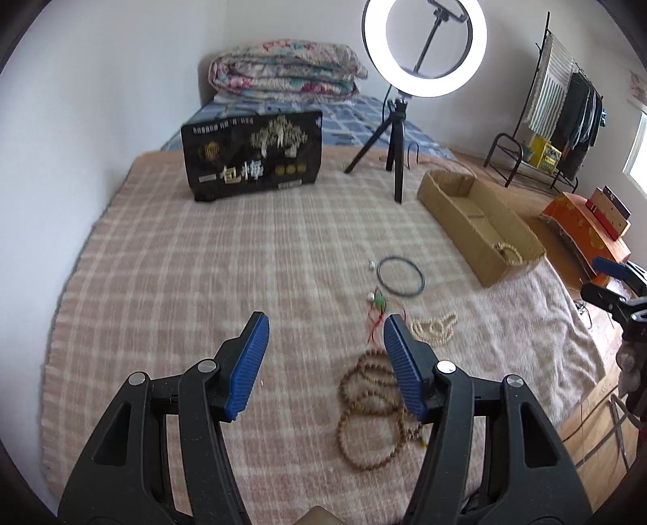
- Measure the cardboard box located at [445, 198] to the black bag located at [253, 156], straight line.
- 33.7 cm
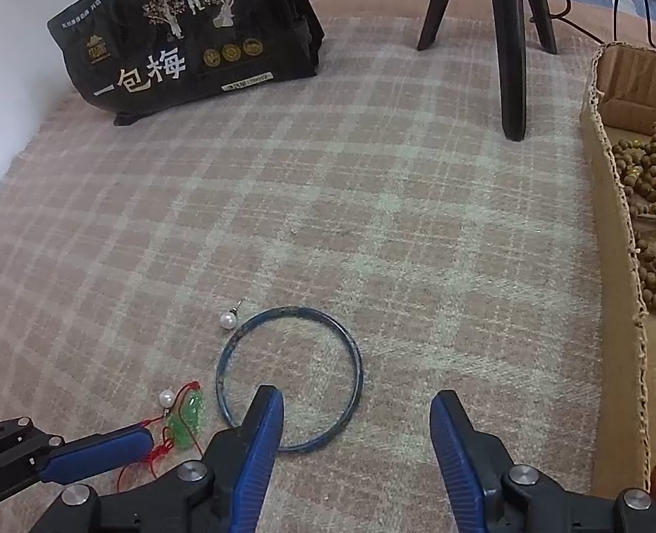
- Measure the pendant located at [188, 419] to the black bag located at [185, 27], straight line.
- 29.7 cm
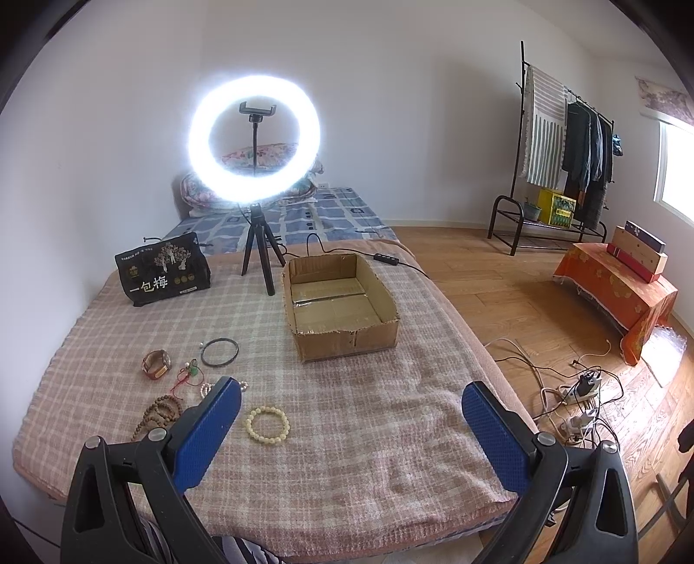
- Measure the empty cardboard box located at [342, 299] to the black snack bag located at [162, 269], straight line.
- 44.5 cm
